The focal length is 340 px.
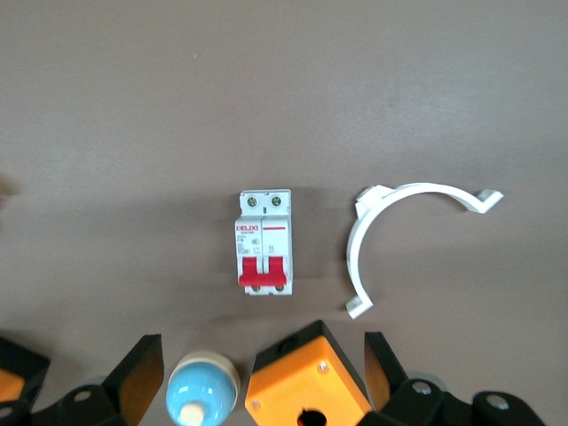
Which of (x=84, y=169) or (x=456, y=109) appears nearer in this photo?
(x=456, y=109)

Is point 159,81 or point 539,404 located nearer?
point 159,81

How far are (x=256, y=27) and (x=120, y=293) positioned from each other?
0.843ft

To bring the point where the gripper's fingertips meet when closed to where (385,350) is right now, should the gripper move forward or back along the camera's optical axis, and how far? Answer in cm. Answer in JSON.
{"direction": "back", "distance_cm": 3.4}

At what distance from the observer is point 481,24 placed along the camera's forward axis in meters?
0.259

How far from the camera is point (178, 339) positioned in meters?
0.314

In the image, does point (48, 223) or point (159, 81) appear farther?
point (48, 223)

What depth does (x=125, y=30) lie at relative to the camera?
27.5cm

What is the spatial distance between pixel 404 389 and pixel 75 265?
12.01 inches

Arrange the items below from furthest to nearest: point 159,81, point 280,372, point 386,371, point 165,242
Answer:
1. point 165,242
2. point 159,81
3. point 280,372
4. point 386,371

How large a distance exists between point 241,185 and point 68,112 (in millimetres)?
159

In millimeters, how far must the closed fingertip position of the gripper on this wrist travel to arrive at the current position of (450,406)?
87

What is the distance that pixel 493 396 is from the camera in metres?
0.097

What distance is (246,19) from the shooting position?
26.9 centimetres

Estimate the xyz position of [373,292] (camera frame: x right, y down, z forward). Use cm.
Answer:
(7.5, 6.7, 29.7)

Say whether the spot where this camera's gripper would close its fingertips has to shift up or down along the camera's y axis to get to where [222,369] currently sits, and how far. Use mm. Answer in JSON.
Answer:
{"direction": "down", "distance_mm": 75}

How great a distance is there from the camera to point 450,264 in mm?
289

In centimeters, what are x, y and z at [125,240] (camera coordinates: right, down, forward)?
(-14.2, 2.3, 30.2)

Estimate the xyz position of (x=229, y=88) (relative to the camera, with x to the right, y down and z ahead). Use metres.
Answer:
(-0.046, -0.102, 0.278)

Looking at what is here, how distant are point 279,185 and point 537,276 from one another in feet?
0.756

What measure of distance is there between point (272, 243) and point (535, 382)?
27.3cm

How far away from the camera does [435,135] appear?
0.898 ft

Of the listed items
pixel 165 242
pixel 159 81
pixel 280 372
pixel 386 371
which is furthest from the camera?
pixel 165 242

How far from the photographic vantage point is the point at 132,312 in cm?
31.3

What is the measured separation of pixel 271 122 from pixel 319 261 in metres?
0.123

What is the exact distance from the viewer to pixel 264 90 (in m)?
0.276

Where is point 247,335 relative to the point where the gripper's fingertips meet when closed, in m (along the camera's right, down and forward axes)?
(-0.024, 0.050, 0.146)
